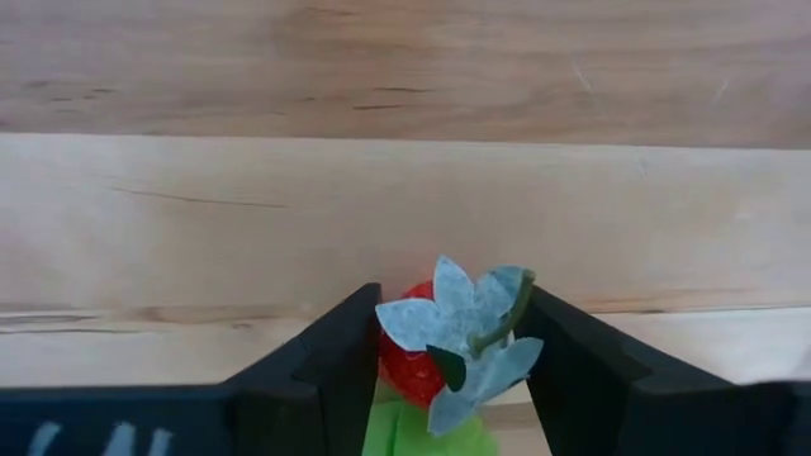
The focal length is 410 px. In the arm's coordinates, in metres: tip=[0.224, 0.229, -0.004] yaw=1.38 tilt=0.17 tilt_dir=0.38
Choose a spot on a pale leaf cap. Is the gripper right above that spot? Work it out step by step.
Pale leaf cap: at (507, 304)
Where the gripper would land: (453, 299)
Offset right in the image ≈ 0.008 m
Offset up in the image ≈ 0.011 m
Image right, in the arm's axes = (cos(yaw), sin(yaw)) = (cos(1.38), sin(1.38)) = (0.190, 0.982)
Image up, in the arm's axes = (-sin(yaw), cos(yaw)) = (-0.982, 0.190)
Move = offset right × image right + offset up × image up = 0.008 × (0.190, 0.982) + 0.011 × (-0.982, 0.190) = (-0.009, 0.010) m
New position = tip + move = (0.224, 0.229) + (-0.009, 0.010) = (0.215, 0.239) m
Distance to move = √((-0.009)² + 0.010²) = 0.013 m
Lined up (within 0.02 m)? 0.013 < 0.02, so yes
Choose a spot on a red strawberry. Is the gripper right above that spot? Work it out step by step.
Red strawberry: at (408, 359)
Where the gripper would land: (453, 299)
Offset right in the image ≈ -0.013 m
Offset up in the image ≈ 0.000 m
Image right, in the arm's axes = (cos(yaw), sin(yaw)) = (cos(1.38), sin(1.38)) = (0.190, 0.982)
Image up, in the arm's axes = (-sin(yaw), cos(yaw)) = (-0.982, 0.190)
Move = offset right × image right + offset up × image up = -0.013 × (0.190, 0.982) + 0.000 × (-0.982, 0.190) = (-0.002, -0.013) m
New position = tip + move = (0.224, 0.229) + (-0.002, -0.013) = (0.222, 0.216) m
Distance to move = √((-0.002)² + (-0.013)²) = 0.013 m
Lined up (within 0.02 m)? 0.013 < 0.02, so yes
